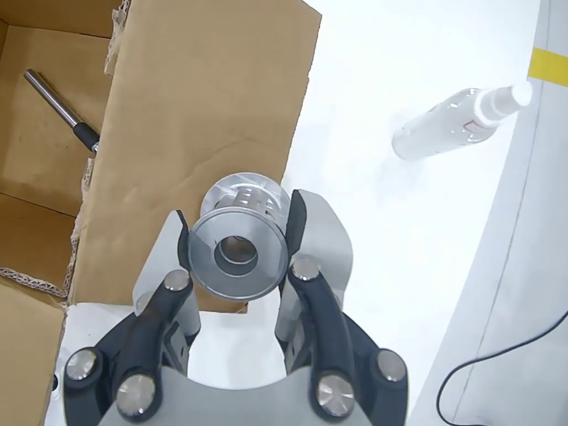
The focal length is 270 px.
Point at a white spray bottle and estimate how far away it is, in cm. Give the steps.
Position in the image: (455, 124)
Endpoints: (451, 96), (475, 144)
Apparent size = sqrt((475 - 451)**2 + (144 - 96)**2) = 54 px
Actual size ~ 3.7 cm
Depth = focal length * actual size / apparent size = 270 * 3.7 / 54 = 18.5 cm
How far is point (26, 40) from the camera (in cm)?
33.2
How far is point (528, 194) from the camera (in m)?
0.727
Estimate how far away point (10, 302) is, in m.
0.162
